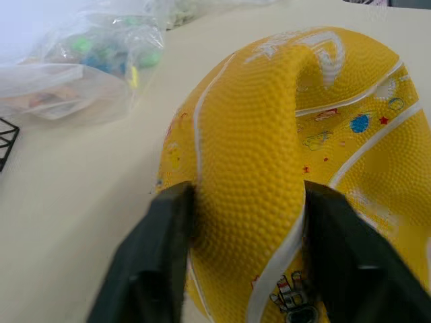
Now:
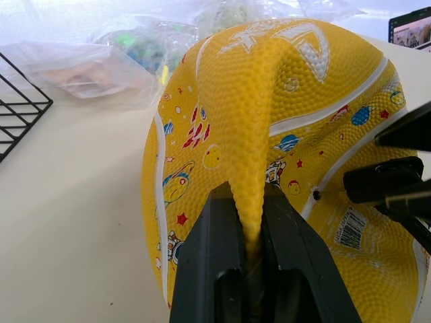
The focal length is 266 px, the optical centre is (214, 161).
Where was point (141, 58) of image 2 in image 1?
[103, 62]
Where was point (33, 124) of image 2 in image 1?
[6, 159]
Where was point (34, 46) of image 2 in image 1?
out of view
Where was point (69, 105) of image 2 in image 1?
[40, 129]
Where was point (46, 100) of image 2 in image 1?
[12, 128]
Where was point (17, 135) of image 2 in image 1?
out of view
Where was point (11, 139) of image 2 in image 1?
out of view
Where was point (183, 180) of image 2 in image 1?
hidden
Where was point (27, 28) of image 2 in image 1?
out of view
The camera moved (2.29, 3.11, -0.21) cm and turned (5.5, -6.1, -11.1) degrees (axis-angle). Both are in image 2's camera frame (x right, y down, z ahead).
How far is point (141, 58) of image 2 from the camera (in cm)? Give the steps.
Same point in image 1: (103, 62)
Lens distortion: small
Without the rotation = (103, 62) rotated by (-5.5, 6.1, 11.1) degrees = (155, 77)
Disparity in y = 77 - 58 = 19 px
Pixels from centre = 77 - 161 = -84 px
Depth = (focal length × move down - pixels from centre × move ahead) / disparity = (266 × 3.11 - (-84) × (-0.21)) / 19 = (827.26 - 17.64) / 19 = 809.62 / 19 = 42.6 cm
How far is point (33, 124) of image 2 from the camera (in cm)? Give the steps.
Same point in image 1: (6, 159)
Lens distortion: small
Without the rotation = (6, 159) rotated by (-5.5, 6.1, 11.1) degrees = (50, 149)
Disparity in y = 149 - 124 = 25 px
Pixels from centre = 149 - 161 = -12 px
Depth = (focal length × move down - pixels from centre × move ahead) / disparity = (266 × 3.11 - (-12) × (-0.21)) / 25 = (827.26 - 2.52) / 25 = 824.74 / 25 = 33.0 cm
